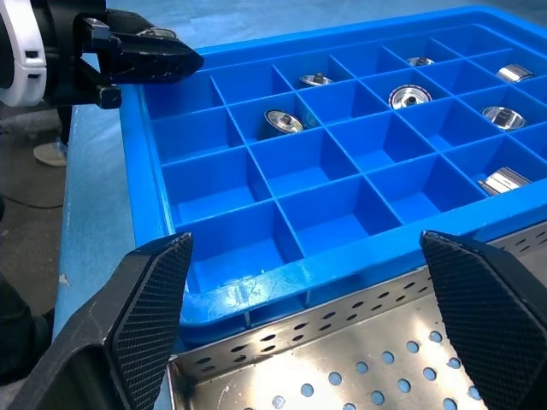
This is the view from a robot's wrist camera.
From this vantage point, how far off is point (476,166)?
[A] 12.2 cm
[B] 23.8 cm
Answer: B
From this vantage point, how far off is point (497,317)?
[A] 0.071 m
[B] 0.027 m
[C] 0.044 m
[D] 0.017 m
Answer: A
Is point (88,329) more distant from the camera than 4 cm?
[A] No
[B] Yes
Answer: B
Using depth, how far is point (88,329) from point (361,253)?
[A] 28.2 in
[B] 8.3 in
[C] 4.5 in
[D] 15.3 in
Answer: C
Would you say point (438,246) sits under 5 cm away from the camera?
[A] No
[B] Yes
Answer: A
